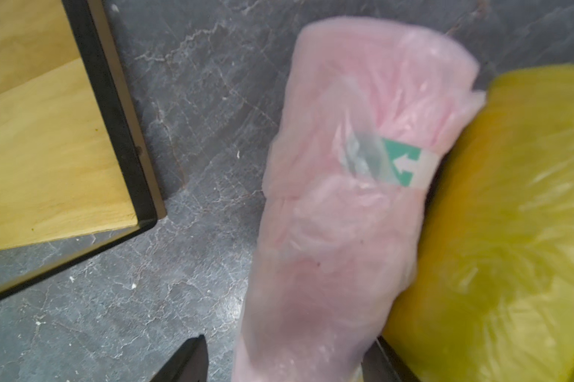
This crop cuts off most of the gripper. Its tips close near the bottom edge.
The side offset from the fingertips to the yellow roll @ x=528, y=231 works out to 0.06 meters right.
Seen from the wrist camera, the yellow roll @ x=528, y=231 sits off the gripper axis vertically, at 0.06 meters up.
